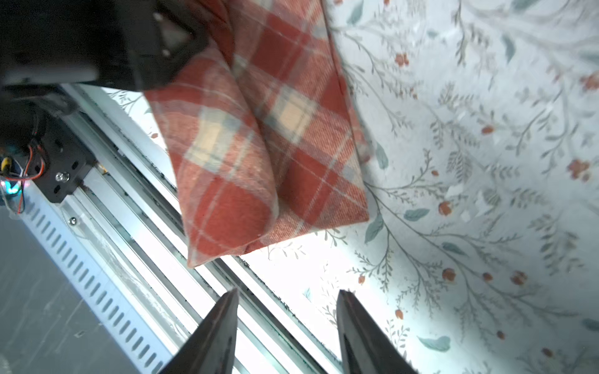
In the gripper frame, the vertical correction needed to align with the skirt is 4 cm up.
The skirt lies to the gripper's left.
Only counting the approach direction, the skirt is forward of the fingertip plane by 10 cm.
